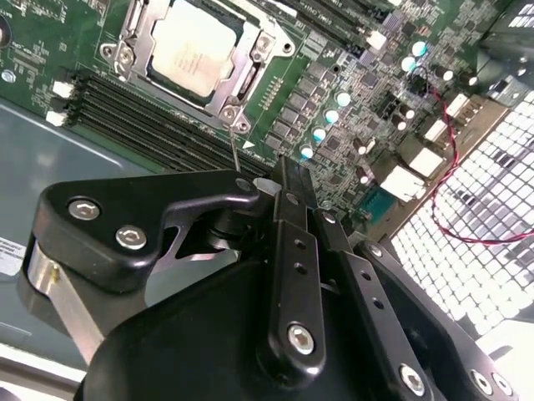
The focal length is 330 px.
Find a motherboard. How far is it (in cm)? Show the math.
Position in the image: (325, 83)
Edges: (38, 114), (470, 114)
Size in pixels = 470 - 38 = 432 px
Physical size: about 27.7 cm
Depth = focal length * physical size / size in pixels = 330 * 27.7 / 432 = 21.2 cm
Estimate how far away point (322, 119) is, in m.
0.215
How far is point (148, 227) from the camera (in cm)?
7.7
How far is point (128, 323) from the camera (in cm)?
5.9
